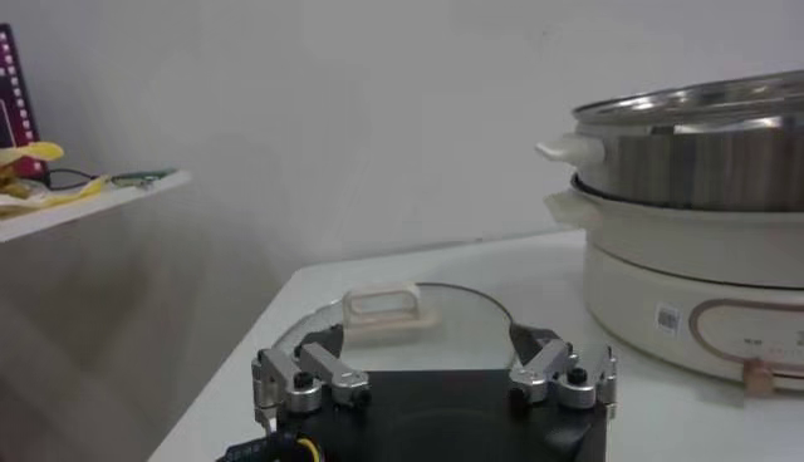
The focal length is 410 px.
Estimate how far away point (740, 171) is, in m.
0.274
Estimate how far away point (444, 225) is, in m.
0.740
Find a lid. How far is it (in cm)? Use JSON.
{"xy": [422, 327], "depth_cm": 44.5}
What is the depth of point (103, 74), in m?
0.696
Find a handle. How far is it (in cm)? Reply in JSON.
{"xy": [579, 150], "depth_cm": 37.0}
